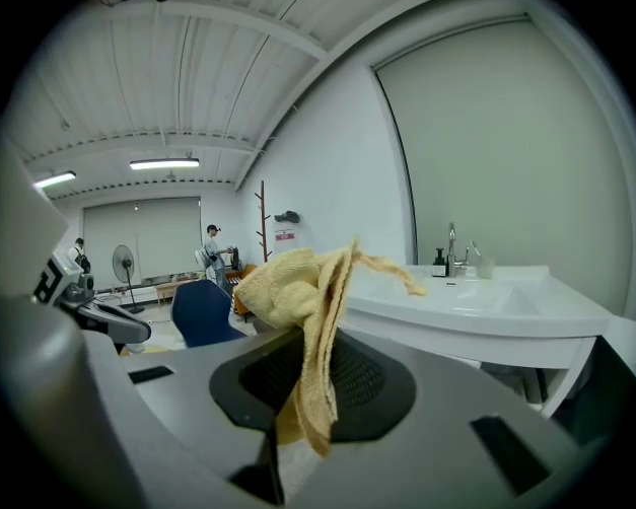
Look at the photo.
Need to know the nearer one: point [225, 193] or point [224, 337]. point [224, 337]
Need to know the nearer one: point [233, 133] or point [306, 237]. point [306, 237]
Need to know the nearer one: point [258, 239] or point [236, 310]. point [236, 310]
From this vantage point, how far off is point [285, 140] (feet)? A rough figure will do. Number only. 6
Find the distance between point [306, 237] and point [233, 133]. In feet, please. A rough figure will do. Number only. 7
Report the point-to-point distance between point [258, 239] and point [225, 193]. In feet, please. A rough figure will do. Number only. 7
What's the 3D distance point [285, 140] to point [236, 310] (feet)? A rough figure will do. Number only. 8
